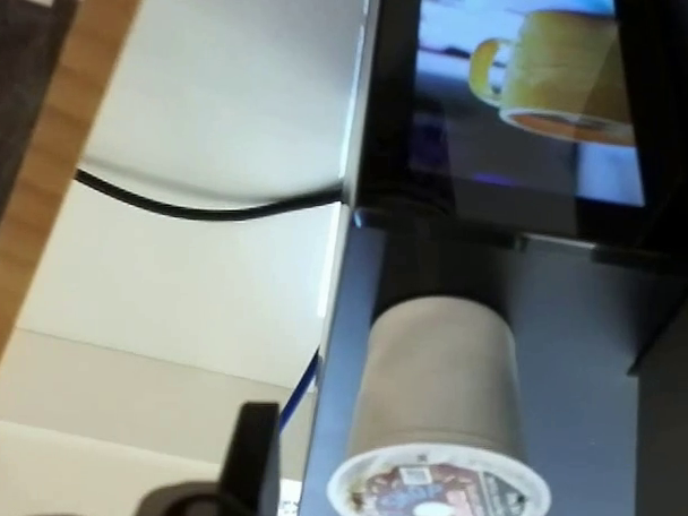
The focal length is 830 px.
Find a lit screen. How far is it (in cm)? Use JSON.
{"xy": [526, 86], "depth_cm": 21.4}
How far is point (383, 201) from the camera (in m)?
0.183
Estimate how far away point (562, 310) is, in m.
0.201
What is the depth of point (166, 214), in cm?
63.6
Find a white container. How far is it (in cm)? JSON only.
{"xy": [441, 392], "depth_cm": 18.0}
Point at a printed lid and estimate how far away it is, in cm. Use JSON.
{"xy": [441, 496], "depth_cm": 18.4}
